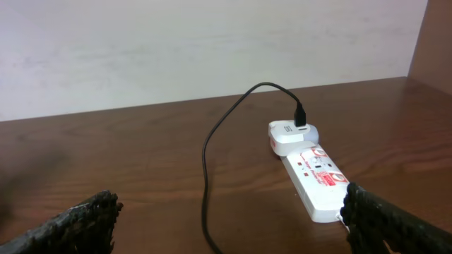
Query: Say the robot moves its gripper 40 cm forward in the direction it's pointing. Would the fingertips end up past where they'd be level with the strip at pixel column 318, row 177? Yes or no?
Result: Yes
Query: Toward the white adapter at pixel column 293, row 136, does the strip at pixel column 318, row 177 need to move up or down in the image?
Result: Up
Query: In terms of horizontal position, is the gripper to the right of the white adapter at pixel column 293, row 136? Yes or no?
Result: No
Query: Is the end effector positioned to the left of the strip at pixel column 318, row 177? Yes or no?
Result: Yes
